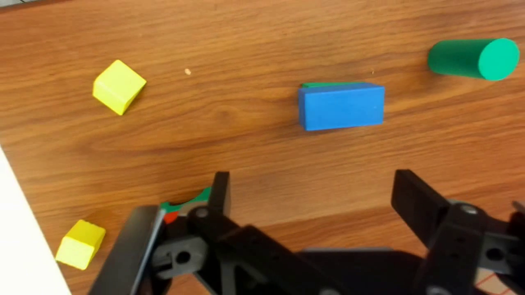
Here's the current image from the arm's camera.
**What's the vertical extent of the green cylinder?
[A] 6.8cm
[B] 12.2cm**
[A] 6.8cm

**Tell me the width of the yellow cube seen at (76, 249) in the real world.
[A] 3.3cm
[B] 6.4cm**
[A] 3.3cm

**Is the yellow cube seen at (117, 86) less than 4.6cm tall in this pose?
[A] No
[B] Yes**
[B] Yes

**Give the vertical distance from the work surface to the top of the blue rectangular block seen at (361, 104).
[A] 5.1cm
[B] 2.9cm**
[A] 5.1cm

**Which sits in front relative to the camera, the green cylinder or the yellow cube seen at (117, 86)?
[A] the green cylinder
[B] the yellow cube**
[A] the green cylinder

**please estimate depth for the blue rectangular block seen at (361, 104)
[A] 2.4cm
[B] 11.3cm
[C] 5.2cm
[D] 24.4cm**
[D] 24.4cm

